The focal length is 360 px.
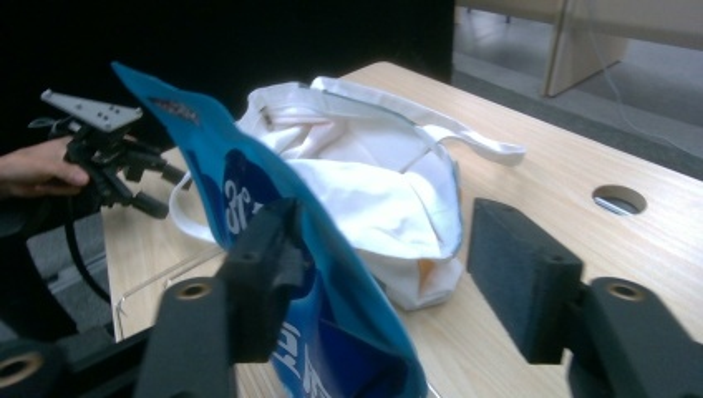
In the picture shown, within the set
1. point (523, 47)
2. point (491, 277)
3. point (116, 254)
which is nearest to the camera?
point (491, 277)

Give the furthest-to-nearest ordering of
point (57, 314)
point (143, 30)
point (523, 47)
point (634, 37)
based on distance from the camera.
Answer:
1. point (523, 47)
2. point (634, 37)
3. point (143, 30)
4. point (57, 314)

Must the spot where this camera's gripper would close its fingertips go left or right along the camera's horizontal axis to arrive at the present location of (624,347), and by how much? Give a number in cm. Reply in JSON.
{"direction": "right", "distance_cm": 3.1}

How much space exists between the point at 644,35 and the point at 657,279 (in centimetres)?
144.9

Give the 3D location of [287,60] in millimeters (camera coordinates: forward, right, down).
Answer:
(1355, -238, -521)

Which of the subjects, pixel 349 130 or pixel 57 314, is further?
pixel 57 314

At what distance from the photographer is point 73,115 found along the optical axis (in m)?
0.392

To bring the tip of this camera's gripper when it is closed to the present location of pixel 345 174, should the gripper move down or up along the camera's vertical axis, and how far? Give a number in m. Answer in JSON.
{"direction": "up", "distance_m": 0.029}

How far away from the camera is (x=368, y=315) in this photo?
0.105 meters

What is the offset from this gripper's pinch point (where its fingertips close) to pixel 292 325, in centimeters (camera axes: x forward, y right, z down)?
(4.6, -3.4, 4.9)

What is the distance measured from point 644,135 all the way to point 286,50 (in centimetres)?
143.7

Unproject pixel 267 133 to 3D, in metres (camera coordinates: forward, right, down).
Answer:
(0.498, -0.115, -0.090)

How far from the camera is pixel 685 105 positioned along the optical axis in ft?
4.976

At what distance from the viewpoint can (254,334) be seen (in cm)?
7.2

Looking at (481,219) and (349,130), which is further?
(349,130)

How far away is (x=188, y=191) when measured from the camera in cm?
53.0

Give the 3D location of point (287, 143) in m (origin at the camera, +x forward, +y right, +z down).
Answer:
(0.486, -0.085, -0.074)

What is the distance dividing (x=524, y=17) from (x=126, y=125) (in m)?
1.767

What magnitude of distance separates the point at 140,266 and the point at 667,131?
6.003ft

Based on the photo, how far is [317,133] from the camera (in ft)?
1.621

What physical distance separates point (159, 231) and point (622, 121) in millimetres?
1767

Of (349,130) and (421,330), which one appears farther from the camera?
(349,130)

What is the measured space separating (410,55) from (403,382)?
5.604ft

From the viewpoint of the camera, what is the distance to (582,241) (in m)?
0.358

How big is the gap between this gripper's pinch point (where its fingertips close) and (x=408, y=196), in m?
0.222

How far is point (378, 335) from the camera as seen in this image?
0.103 metres

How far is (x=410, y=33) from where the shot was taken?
1560mm
